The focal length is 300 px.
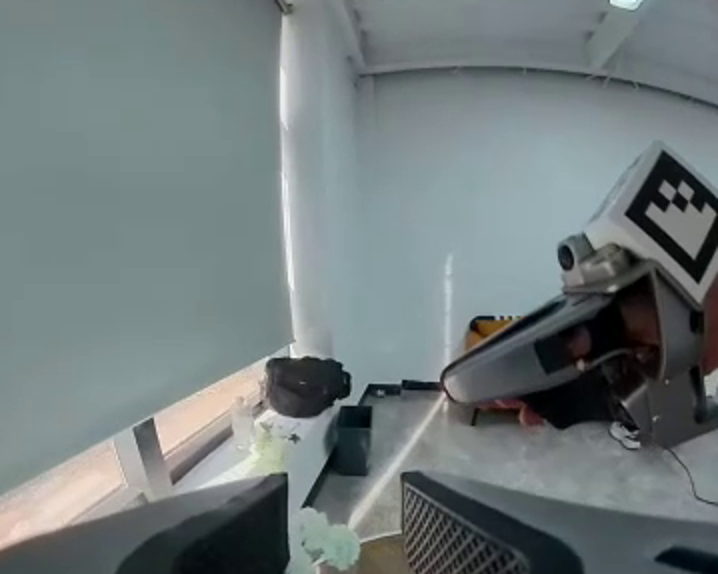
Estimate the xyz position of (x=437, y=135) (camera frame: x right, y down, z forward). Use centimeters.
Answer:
(64.2, -126.6, 238.3)

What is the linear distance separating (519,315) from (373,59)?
2.481 metres

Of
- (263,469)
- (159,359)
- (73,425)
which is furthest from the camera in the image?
(263,469)

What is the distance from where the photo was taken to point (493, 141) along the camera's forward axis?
2.306 m

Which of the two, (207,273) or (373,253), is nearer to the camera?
(207,273)

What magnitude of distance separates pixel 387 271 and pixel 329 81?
1.455m

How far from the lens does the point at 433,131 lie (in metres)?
2.385

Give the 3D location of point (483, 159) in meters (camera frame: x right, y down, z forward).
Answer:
(1.005, -1.060, 2.332)

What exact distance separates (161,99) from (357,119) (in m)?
2.030

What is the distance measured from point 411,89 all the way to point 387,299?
181.8 cm

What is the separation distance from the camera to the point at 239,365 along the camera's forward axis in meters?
1.062

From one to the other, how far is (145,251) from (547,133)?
2872 mm

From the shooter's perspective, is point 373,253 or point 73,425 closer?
point 73,425

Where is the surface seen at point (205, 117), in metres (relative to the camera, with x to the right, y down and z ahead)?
(-0.507, -0.588, 0.900)

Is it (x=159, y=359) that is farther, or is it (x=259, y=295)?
(x=259, y=295)

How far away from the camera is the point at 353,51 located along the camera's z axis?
81.17 inches

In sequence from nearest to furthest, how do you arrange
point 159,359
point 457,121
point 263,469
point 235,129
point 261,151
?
point 159,359, point 263,469, point 235,129, point 261,151, point 457,121

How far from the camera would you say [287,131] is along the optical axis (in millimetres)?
1507

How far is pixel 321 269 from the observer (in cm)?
152.6

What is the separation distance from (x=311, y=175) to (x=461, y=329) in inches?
67.53

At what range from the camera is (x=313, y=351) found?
5.071 ft

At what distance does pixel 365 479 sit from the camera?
1.357 meters

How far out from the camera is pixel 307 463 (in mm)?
1143
